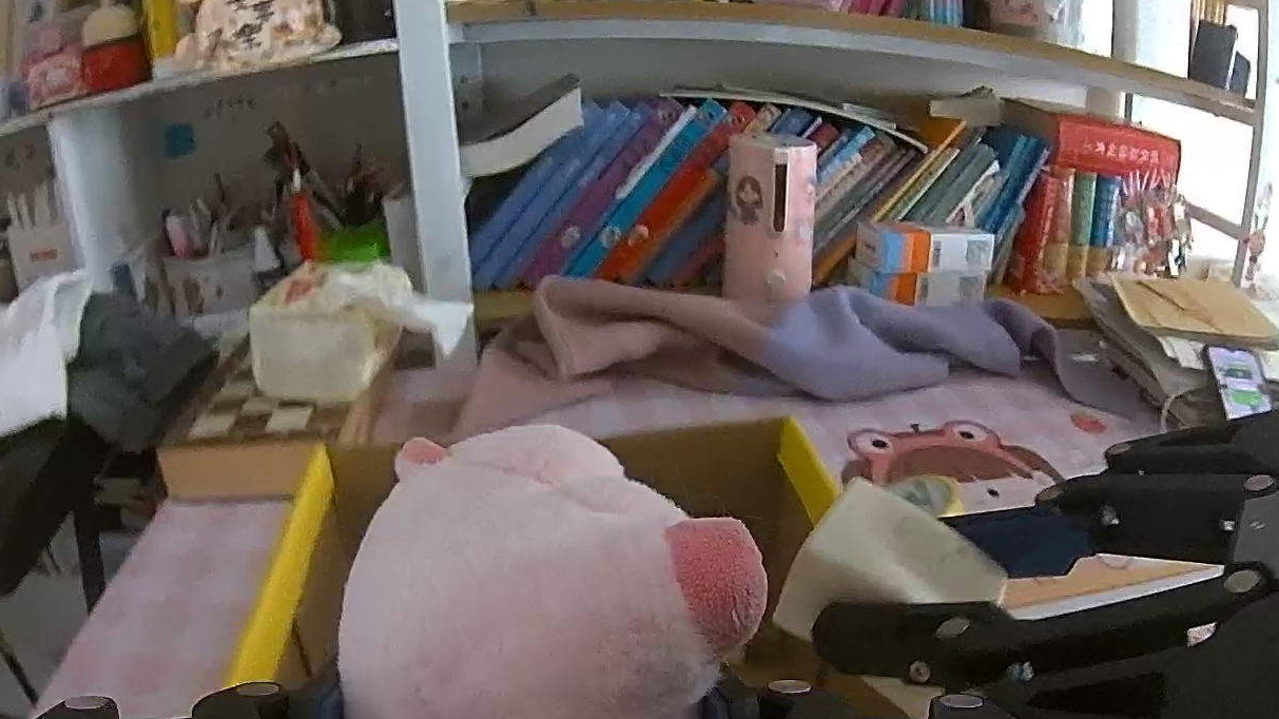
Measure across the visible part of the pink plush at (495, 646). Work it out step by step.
Actual size ≈ 5.9 cm
Edges: (340, 646), (741, 646)
Size in pixels = 741 - 340 = 401 px
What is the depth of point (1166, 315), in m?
0.554
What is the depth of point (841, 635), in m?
0.168
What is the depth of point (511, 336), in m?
0.692
